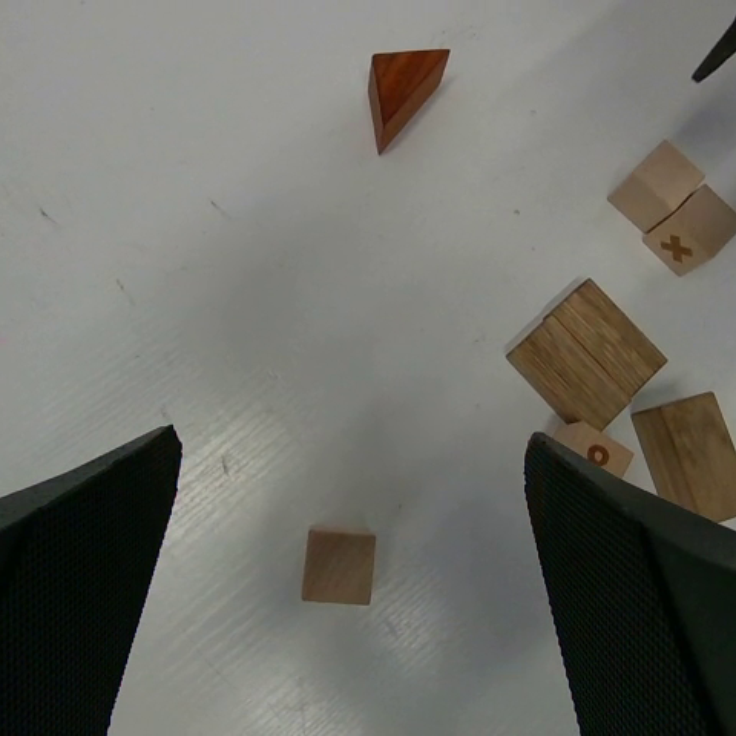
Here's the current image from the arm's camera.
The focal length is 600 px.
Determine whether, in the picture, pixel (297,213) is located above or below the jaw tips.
Pixel (297,213) appears above the jaw tips in the picture.
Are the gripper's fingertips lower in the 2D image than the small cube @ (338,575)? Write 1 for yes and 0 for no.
0.
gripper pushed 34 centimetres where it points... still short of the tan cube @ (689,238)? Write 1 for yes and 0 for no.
0
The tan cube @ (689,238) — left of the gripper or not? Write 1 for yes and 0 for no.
0
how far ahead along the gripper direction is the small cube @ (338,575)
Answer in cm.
1.6 centimetres more.
